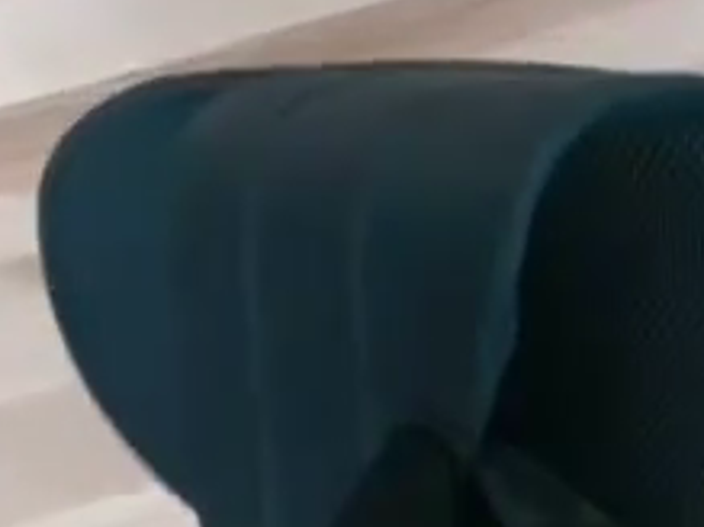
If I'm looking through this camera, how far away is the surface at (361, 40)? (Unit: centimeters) Approx. 33.4 cm
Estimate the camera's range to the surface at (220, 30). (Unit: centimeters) Approx. 32.7 cm
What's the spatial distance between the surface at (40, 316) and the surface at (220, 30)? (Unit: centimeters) Approx. 11.3 cm
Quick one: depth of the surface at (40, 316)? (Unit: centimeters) Approx. 35.1 cm
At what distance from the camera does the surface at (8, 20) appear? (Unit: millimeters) Approx. 317 mm
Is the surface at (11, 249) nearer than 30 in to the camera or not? Yes
